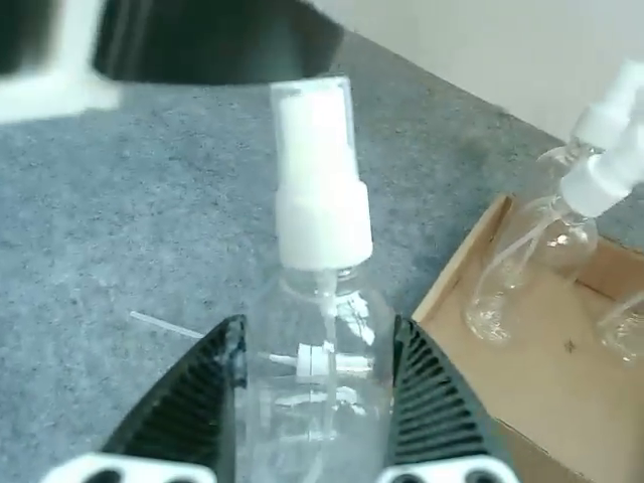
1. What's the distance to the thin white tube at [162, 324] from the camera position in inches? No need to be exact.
10
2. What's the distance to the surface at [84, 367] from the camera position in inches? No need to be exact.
9
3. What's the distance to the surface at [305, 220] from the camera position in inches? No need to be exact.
4
